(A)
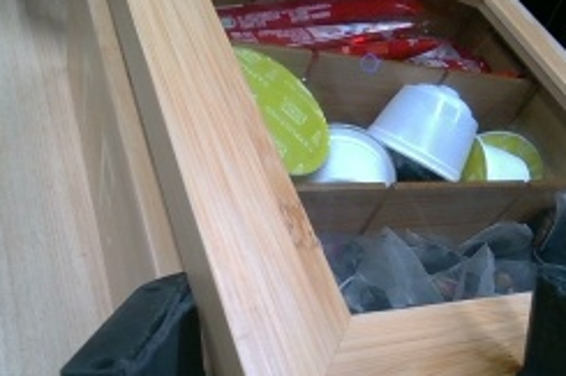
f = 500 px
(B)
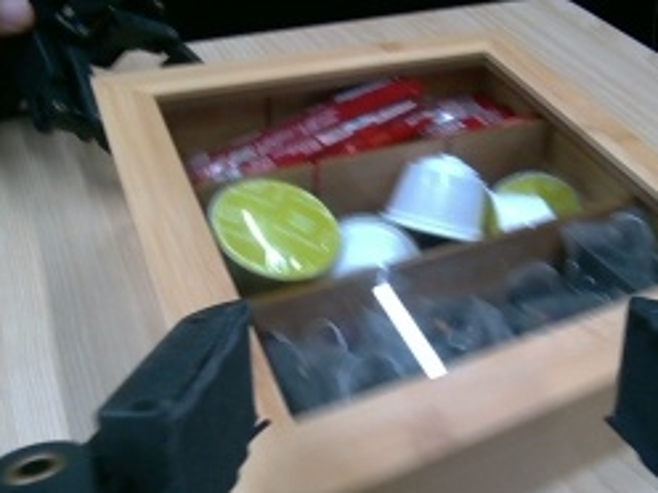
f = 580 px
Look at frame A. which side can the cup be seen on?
right
